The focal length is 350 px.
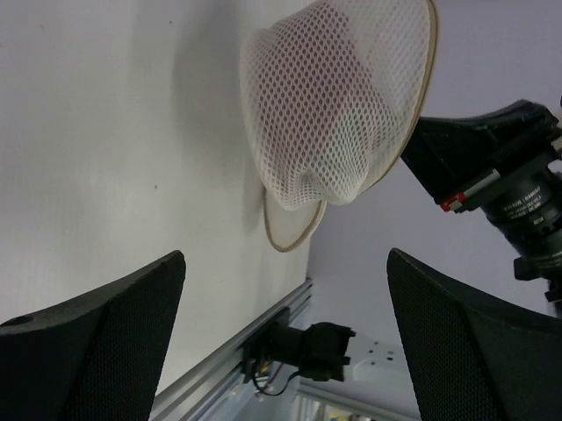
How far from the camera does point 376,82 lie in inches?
9.75

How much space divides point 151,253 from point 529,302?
2.637 ft

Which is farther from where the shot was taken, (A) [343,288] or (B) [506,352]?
(A) [343,288]

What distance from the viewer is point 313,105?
248 millimetres

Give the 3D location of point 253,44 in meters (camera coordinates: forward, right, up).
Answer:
(0.258, -0.025, 0.127)

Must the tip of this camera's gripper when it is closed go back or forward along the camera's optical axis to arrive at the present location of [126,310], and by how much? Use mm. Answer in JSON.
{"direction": "back", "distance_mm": 53}

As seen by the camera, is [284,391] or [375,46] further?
[284,391]

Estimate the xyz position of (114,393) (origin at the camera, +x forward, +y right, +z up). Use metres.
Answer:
(0.090, -0.045, -0.048)

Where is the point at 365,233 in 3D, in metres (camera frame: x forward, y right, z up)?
(0.861, 0.199, -0.053)

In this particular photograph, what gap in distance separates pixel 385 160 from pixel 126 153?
0.203m

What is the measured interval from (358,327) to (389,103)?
0.736m

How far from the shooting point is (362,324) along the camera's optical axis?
0.874 meters

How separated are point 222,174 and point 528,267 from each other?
0.318 m

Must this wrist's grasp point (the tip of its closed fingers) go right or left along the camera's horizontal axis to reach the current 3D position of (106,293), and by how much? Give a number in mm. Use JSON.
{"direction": "left", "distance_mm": 48}

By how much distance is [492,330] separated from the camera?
71mm

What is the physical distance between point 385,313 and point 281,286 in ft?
1.091

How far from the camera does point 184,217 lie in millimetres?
340

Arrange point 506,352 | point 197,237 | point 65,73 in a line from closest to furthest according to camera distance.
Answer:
point 506,352, point 65,73, point 197,237

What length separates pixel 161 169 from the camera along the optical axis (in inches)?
11.66

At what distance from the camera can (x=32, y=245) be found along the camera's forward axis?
0.201 meters

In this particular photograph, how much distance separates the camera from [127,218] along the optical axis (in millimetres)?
269

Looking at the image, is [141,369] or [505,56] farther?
[505,56]

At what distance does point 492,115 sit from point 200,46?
0.267 metres

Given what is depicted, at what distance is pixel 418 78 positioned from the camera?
25.4 cm

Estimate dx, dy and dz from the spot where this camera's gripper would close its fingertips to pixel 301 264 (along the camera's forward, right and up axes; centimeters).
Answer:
(64.3, 3.8, -10.1)

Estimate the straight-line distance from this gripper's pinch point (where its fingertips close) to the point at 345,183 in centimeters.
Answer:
14.2

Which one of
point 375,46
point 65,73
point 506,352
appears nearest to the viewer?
point 506,352
